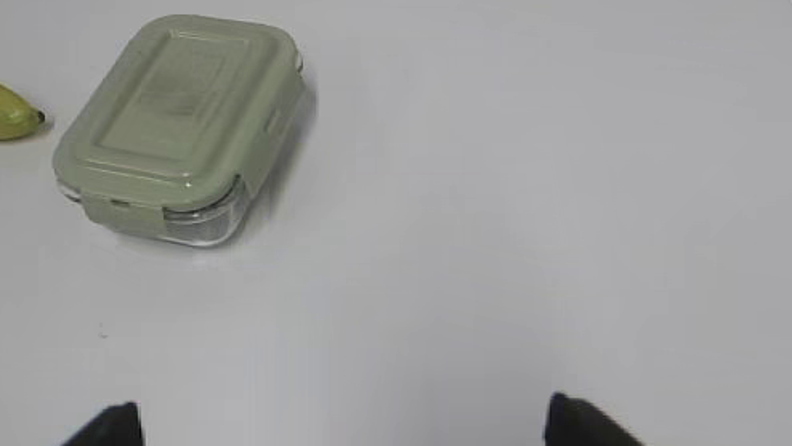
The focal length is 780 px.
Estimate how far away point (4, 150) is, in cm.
49.0
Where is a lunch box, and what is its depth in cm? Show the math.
Pixel: (178, 129)
Edges: (106, 76), (270, 176)
Span in the image = √((270 − 106)² + (176 − 76)²) = 192 px
Actual span ≈ 10.9 cm
Depth = focal length × actual span / span in the image = 780 × 10.9 / 192 = 44.3 cm
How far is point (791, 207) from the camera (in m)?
0.420
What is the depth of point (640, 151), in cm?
45.0
